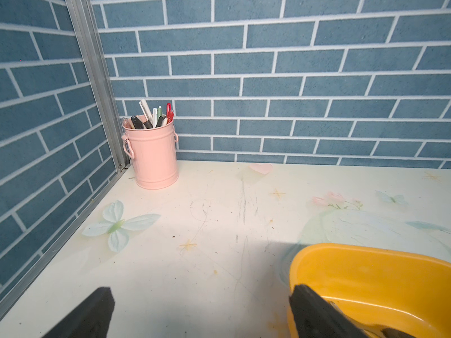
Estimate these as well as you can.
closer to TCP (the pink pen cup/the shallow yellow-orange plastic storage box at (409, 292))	shallow yellow-orange plastic storage box
